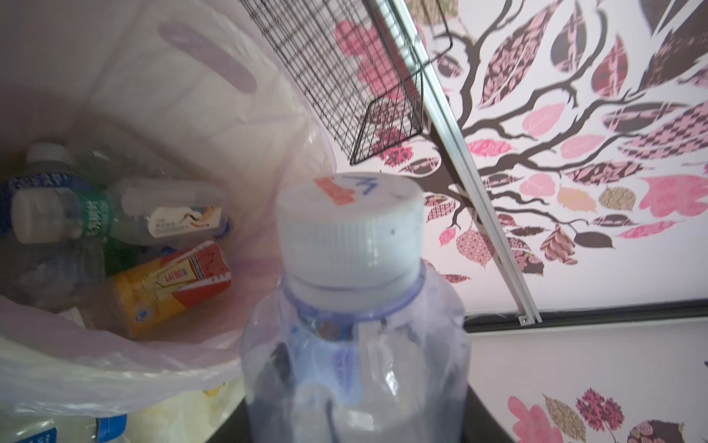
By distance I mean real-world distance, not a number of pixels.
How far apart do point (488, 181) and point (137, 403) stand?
1.790 feet

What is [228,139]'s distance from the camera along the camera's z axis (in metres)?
0.312

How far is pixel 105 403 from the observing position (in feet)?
0.428

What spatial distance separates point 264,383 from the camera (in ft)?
0.216

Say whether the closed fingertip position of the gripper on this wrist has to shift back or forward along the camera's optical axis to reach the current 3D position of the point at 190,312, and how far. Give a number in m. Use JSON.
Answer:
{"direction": "forward", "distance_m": 0.159}

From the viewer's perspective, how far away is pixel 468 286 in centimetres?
78.4

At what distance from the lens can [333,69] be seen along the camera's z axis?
0.394 meters

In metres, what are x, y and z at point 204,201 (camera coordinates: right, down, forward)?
(-0.186, -0.011, 0.299)

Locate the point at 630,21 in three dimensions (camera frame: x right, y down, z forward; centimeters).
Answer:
(32.9, -21.3, 29.6)

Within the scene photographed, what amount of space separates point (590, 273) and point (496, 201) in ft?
1.170

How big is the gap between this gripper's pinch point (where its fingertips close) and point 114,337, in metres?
0.112

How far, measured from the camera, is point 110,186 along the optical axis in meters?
0.259

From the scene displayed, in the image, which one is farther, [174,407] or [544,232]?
[544,232]

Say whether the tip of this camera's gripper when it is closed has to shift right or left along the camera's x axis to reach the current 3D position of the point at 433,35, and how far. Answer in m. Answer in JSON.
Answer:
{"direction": "right", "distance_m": 0.104}

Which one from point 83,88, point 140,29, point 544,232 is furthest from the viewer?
point 544,232

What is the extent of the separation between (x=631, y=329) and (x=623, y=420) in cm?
21.2

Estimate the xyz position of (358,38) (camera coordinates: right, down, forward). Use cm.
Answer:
(0.1, -23.3, 35.8)

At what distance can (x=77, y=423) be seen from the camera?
0.828 ft

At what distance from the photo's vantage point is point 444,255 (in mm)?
697

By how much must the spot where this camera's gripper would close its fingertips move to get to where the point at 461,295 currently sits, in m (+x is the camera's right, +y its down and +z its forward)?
(0.347, 0.212, 0.732)

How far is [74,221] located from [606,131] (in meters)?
0.674

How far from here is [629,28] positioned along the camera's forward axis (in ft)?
0.987

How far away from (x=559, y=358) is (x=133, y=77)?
1.065 meters

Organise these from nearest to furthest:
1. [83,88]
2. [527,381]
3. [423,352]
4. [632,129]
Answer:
[423,352] < [83,88] < [632,129] < [527,381]

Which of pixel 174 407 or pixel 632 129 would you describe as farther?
pixel 632 129

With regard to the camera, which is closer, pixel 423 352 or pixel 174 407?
pixel 423 352

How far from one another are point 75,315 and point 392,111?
44.5cm
